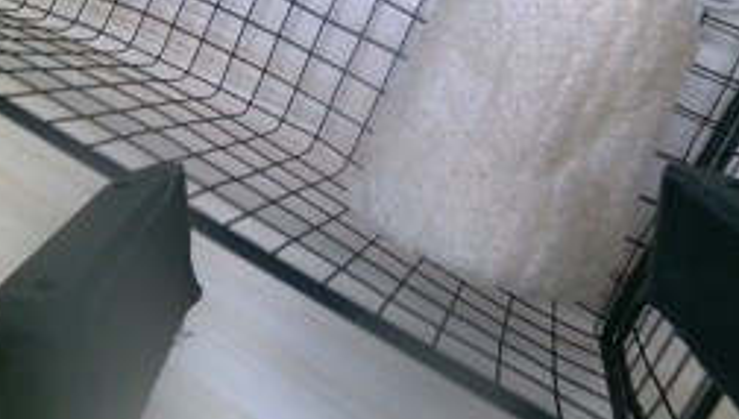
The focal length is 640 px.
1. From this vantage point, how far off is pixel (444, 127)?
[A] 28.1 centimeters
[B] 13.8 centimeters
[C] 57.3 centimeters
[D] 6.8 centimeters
[B] 13.8 centimeters
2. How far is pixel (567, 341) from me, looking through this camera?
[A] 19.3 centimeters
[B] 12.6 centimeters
[A] 19.3 centimeters
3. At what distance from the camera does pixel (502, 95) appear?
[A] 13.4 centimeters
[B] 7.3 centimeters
[A] 13.4 centimeters
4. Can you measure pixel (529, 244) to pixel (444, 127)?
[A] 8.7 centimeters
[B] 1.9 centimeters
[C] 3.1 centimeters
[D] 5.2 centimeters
[C] 3.1 centimeters
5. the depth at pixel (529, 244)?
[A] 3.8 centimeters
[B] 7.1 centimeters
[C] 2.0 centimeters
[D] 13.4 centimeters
[D] 13.4 centimeters
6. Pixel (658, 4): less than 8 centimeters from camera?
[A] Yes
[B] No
[B] No
